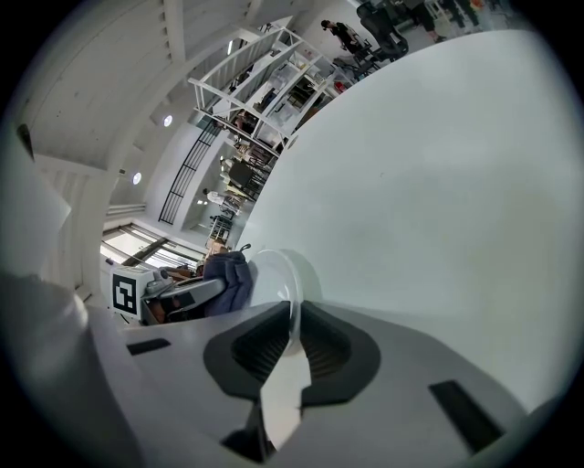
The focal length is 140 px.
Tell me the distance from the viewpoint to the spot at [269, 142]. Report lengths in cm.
I'd estimate 189.5 cm.
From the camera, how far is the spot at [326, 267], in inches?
The camera is 4.7 in from the spot at [326, 267].
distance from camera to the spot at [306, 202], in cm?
It's about 19.2 cm away.
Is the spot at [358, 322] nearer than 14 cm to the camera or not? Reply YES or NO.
YES
